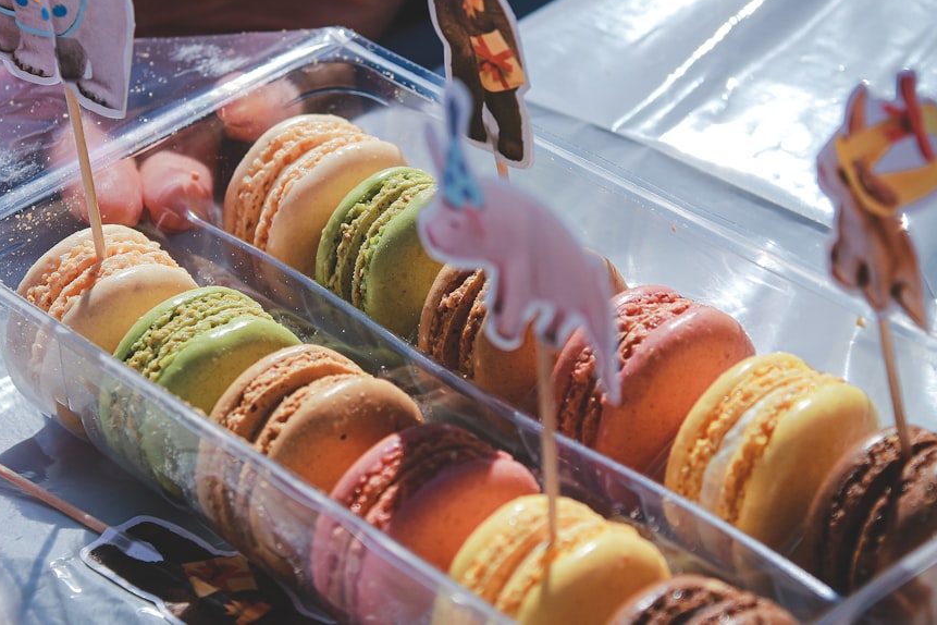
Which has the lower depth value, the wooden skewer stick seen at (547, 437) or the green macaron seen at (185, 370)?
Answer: the wooden skewer stick
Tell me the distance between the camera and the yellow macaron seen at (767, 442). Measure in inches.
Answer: 14.3 inches
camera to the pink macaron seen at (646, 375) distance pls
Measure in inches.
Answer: 15.1 inches
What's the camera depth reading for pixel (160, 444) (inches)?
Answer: 15.5 inches
